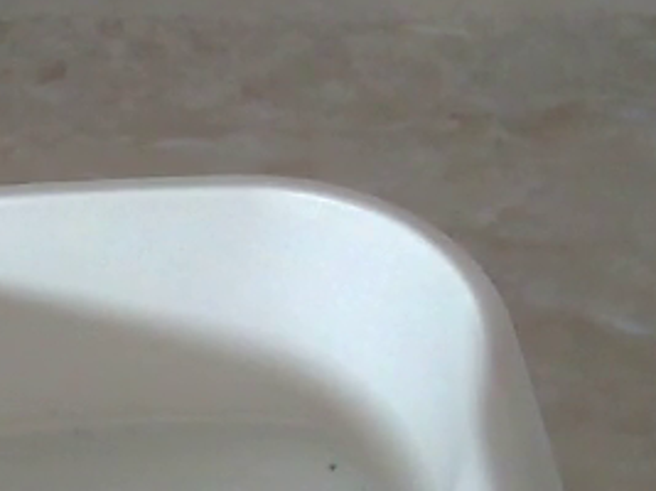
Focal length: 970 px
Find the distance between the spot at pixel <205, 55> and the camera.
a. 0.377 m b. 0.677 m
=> a
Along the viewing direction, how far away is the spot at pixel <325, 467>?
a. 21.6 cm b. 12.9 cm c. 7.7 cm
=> a
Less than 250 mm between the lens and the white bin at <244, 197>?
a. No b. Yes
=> b
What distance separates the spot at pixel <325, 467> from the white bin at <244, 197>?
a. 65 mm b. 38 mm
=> a
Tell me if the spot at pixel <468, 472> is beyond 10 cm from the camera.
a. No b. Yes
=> b
